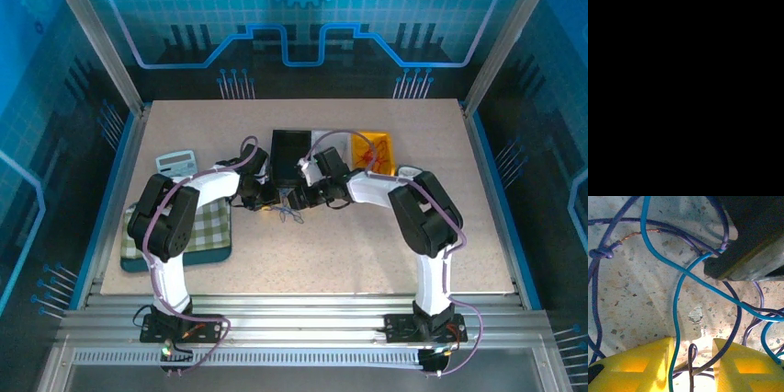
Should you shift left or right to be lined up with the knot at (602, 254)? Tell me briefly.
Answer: Easy: left.
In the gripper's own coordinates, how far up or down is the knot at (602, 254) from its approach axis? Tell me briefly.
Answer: The knot at (602, 254) is 5.2 cm up.
